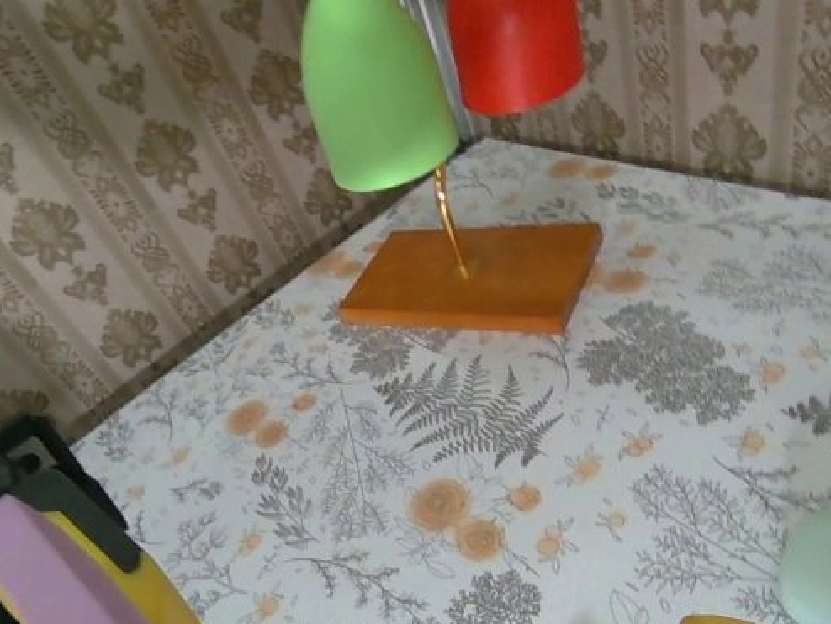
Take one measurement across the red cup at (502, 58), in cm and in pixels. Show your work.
Real size ≈ 8.0 cm
Edge pixels: (455, 58), (582, 58)
Size in pixels = 582 − 455 = 127 px
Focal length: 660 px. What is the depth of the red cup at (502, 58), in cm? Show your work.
Depth = focal length × real size / size in pixels = 660 × 8.0 / 127 = 41.6 cm
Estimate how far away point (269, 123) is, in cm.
71.2
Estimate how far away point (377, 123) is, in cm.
36.5
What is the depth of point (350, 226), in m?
0.823
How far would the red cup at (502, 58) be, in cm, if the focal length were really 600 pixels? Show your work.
Depth = focal length × real size / size in pixels = 600 × 8.0 / 127 = 37.8 cm
